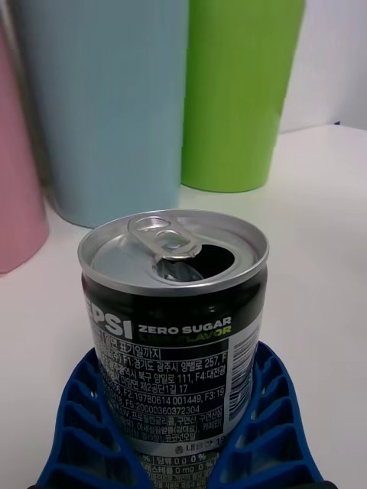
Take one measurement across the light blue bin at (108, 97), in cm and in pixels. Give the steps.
Actual size ≈ 13.3 cm
Edges: (40, 113), (183, 113)
Size in pixels = 183 - 40 = 143 px
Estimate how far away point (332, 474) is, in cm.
13.7
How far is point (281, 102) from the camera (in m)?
0.368
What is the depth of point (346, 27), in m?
0.636
